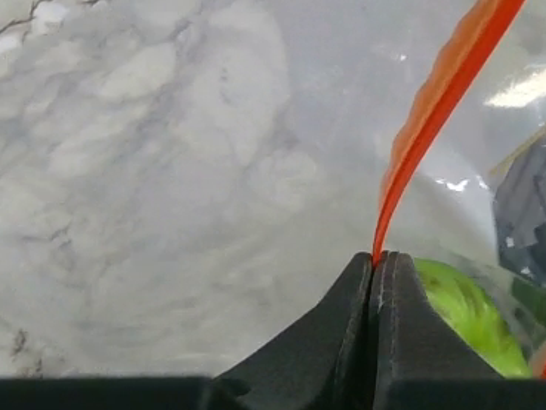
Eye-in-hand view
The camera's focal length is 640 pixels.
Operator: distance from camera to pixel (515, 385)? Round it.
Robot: 0.03 m.
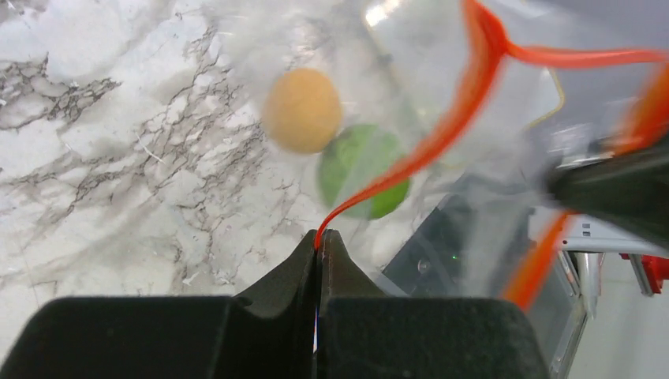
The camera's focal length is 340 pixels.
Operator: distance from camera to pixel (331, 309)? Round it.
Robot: 0.03 m.
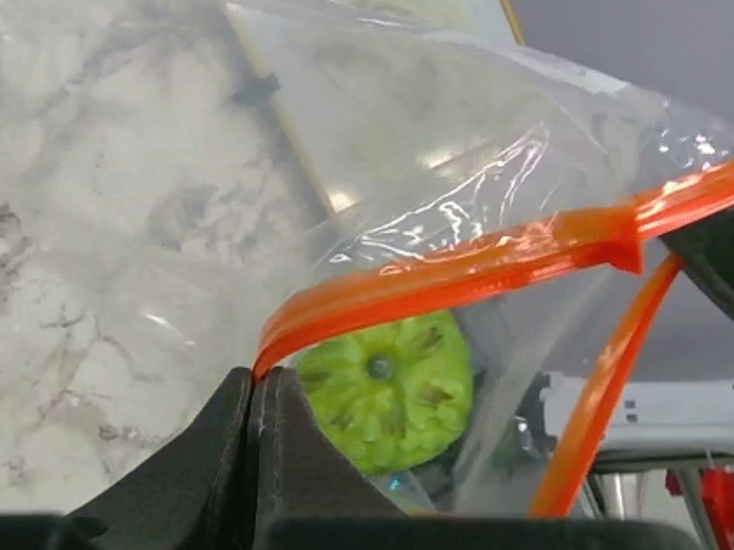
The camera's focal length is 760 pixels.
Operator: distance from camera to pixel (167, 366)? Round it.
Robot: 0.48 m.
